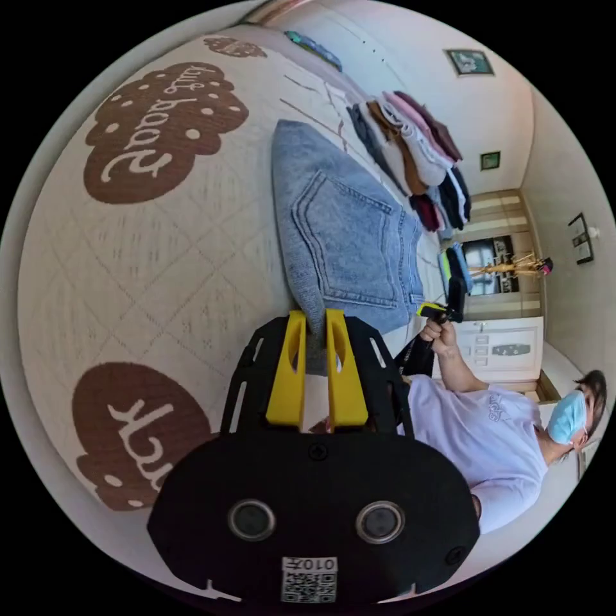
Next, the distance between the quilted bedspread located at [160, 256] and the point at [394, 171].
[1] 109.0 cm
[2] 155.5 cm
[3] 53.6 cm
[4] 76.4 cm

[4] 76.4 cm

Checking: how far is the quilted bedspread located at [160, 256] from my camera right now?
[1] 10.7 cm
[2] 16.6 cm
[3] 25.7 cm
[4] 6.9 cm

[1] 10.7 cm

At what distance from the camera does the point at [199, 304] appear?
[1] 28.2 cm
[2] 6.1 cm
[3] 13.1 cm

[3] 13.1 cm

